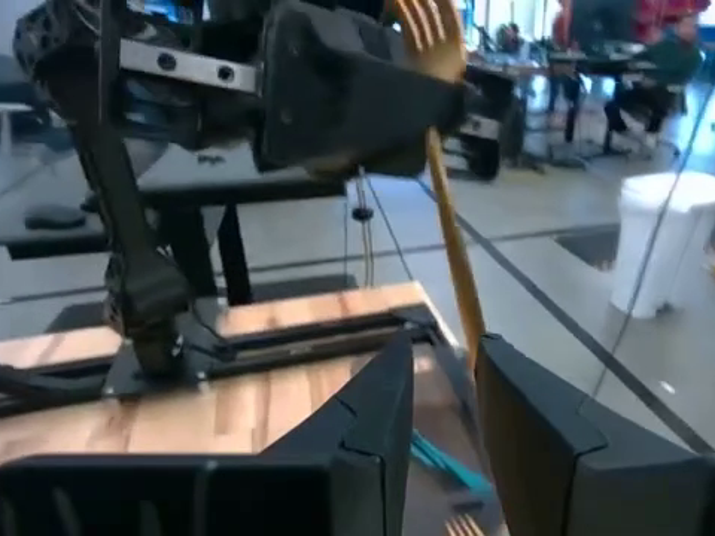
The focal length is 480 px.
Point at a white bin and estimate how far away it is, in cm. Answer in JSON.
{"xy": [702, 198], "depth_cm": 192.0}
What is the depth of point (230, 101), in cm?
19.1
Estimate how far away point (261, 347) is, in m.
0.677
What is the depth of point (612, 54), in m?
3.891
